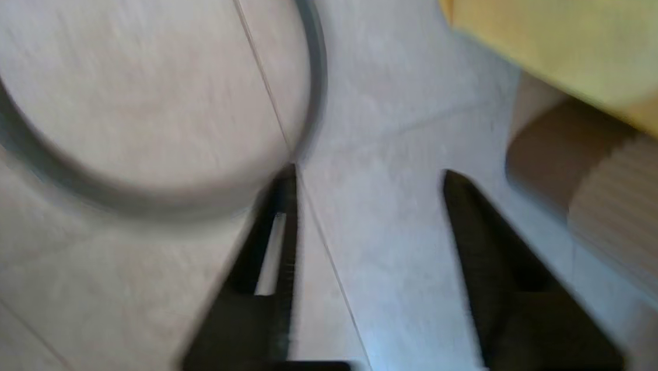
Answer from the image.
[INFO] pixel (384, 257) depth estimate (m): 0.428
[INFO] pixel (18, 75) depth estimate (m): 0.283
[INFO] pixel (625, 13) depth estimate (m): 0.206
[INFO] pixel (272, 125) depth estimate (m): 0.338
